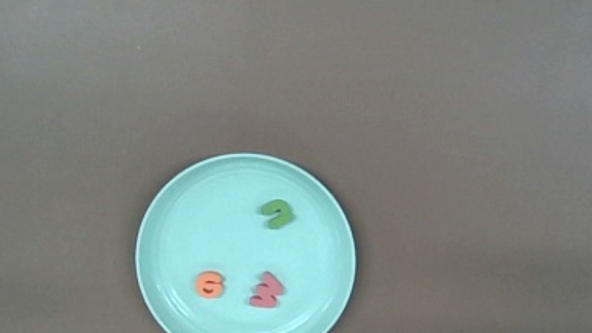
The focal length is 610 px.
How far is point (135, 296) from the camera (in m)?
0.58
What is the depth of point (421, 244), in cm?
56.5
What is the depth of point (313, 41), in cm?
53.1
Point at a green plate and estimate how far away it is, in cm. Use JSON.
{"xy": [186, 219], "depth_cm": 56.1}
